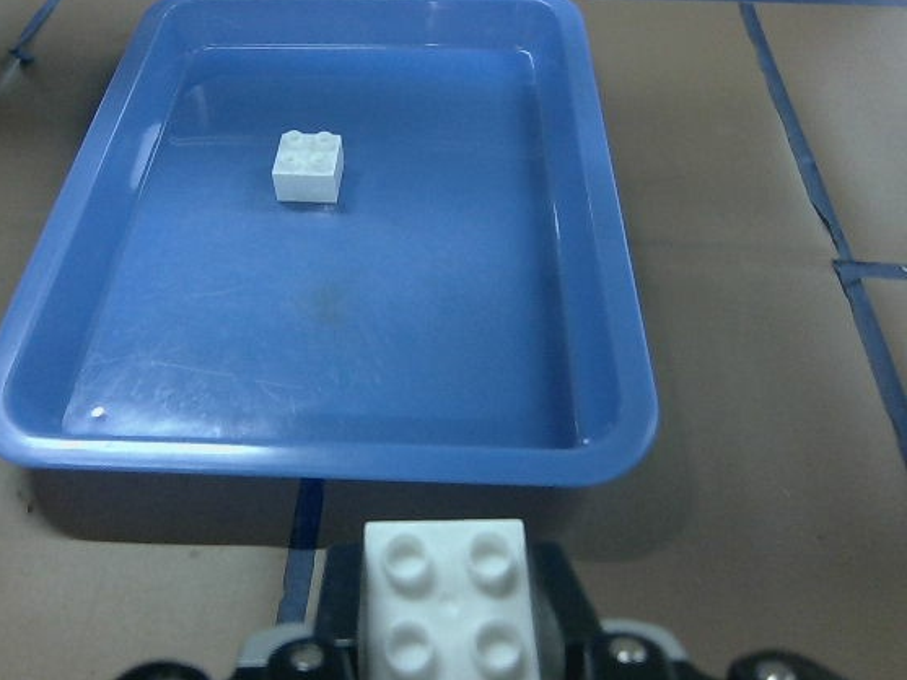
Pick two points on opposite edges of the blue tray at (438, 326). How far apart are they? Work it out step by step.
Physical span ~ 26.3 cm
Edges: (49, 222), (624, 239)
Span in pixels = sqrt((624 - 49)**2 + (239 - 222)**2) = 575 px
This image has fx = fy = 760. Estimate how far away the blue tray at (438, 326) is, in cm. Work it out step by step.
Depth = focal length * physical span / span in pixels = 760 * 26.3 / 575 = 34.8 cm
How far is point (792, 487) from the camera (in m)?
0.294
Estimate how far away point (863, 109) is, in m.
0.441
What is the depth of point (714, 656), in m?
0.256
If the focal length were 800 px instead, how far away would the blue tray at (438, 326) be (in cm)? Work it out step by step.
Depth = focal length * physical span / span in pixels = 800 * 26.3 / 575 = 36.6 cm
